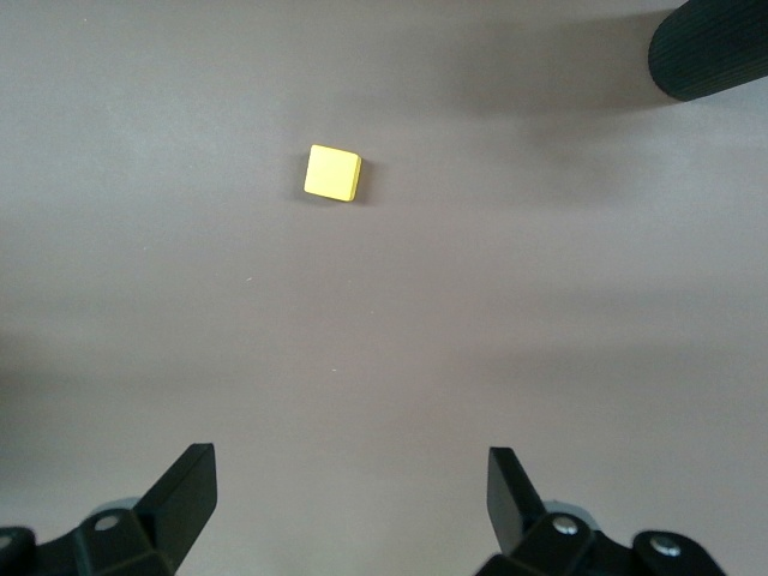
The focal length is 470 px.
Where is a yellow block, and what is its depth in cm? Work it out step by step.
Position in the image: (333, 173)
Edges: (306, 168), (359, 179)
Size in pixels = sqrt((359 - 306)^2 + (179 - 168)^2) = 54 px
Real size ≈ 5.6 cm
Depth = focal length * real size / size in pixels = 470 * 5.6 / 54 = 48.7 cm
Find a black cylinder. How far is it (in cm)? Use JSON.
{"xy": [711, 48], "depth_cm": 40.2}
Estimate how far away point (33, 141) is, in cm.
53.4
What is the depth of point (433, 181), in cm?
53.3
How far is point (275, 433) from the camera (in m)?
0.605
